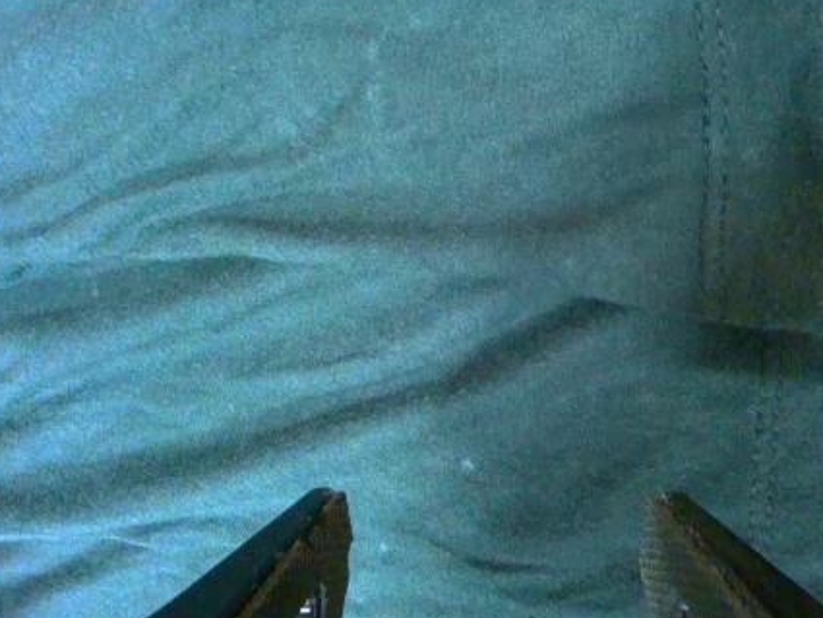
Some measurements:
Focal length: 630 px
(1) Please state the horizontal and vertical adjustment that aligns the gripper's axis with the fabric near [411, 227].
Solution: Move the gripper 0.7 in to the left and 1.1 in up.
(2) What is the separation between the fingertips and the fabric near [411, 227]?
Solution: Estimated at 2.5 in.
